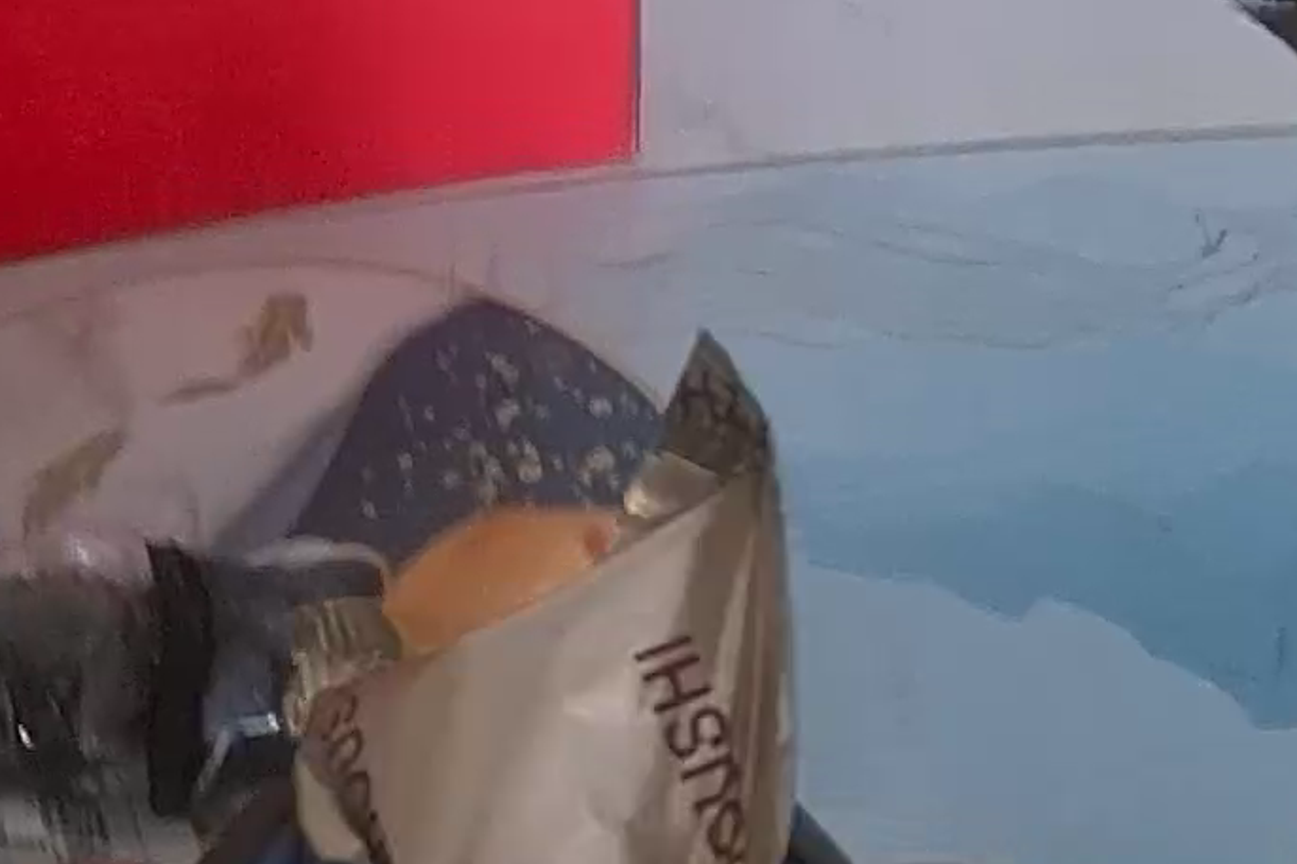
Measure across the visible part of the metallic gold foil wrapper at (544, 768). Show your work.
Physical size ~ 4.0 cm
Endpoints: (298, 765), (791, 772)
Size in the image = sqrt((791 - 298)**2 + (772 - 765)**2) = 493 px
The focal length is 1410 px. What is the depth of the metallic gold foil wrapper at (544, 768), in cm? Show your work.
Distance = focal length * physical size / size in the image = 1410 * 4.0 / 493 = 11.4 cm
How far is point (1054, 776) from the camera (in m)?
0.262
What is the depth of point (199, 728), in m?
0.240
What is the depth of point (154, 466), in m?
0.338
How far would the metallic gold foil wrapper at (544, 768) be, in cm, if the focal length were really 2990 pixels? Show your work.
Distance = focal length * physical size / size in the image = 2990 * 4.0 / 493 = 24.3 cm
